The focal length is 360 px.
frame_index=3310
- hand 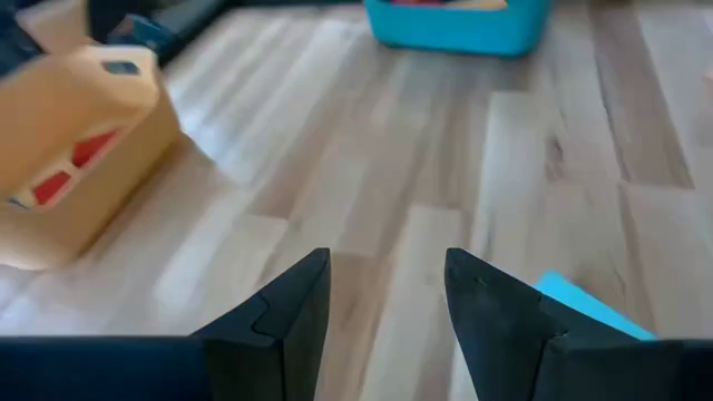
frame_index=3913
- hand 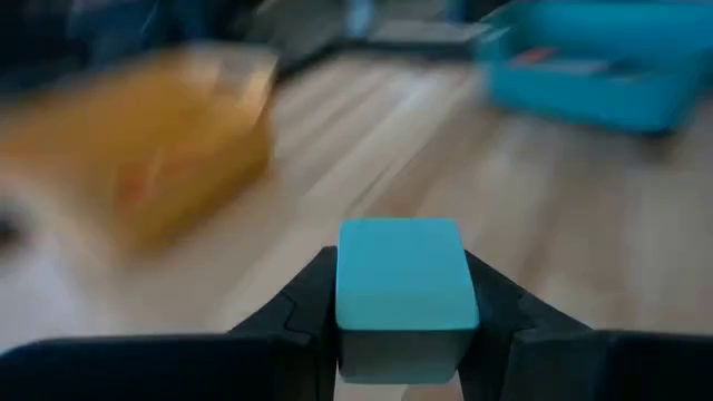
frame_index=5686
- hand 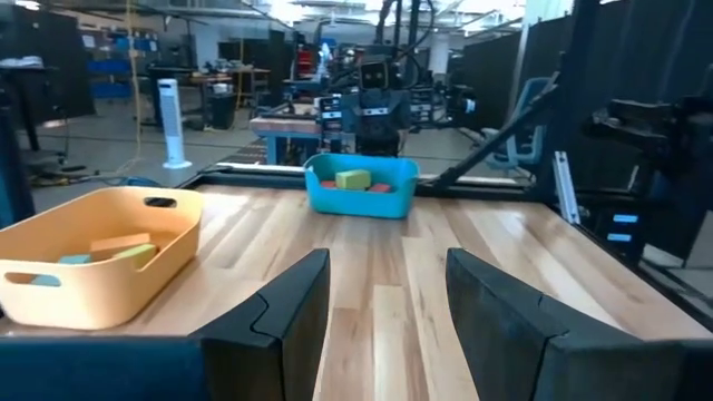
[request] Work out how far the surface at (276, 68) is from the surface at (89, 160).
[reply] 245.0 cm
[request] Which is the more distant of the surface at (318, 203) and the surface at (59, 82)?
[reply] The surface at (59, 82)
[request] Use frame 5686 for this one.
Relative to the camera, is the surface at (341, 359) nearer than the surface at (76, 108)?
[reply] Yep
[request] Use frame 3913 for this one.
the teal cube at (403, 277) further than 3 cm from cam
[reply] Yep
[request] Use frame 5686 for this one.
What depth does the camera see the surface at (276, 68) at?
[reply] 483.3 cm
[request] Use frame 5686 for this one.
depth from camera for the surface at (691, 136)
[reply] 63.9 cm
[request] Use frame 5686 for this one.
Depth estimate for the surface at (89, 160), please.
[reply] 373.8 cm
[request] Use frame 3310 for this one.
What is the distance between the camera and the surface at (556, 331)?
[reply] 6.1 cm
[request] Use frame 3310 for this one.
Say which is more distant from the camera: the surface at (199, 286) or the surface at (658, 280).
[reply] The surface at (199, 286)
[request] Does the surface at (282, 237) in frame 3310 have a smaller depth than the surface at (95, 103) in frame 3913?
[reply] Yep
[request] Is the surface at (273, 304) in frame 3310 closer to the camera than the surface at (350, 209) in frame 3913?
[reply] Yep
